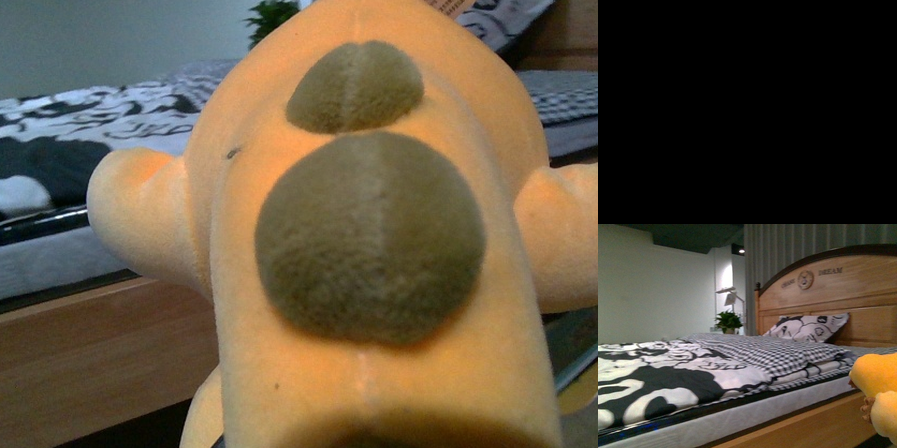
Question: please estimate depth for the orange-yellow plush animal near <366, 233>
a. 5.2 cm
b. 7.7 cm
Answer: a

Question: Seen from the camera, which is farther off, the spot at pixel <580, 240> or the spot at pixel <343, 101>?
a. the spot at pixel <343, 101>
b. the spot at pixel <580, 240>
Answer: b

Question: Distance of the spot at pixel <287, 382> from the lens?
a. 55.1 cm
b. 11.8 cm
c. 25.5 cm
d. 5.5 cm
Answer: d

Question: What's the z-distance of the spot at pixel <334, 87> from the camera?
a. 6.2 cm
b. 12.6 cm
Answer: a

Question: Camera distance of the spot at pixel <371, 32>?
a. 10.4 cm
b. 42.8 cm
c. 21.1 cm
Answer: a

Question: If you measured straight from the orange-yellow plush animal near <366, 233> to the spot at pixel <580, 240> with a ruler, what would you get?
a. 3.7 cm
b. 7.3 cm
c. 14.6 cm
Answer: b

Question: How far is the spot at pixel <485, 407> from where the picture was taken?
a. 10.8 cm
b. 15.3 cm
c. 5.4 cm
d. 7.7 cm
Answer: c

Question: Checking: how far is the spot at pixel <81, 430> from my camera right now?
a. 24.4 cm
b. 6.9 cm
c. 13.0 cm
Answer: b

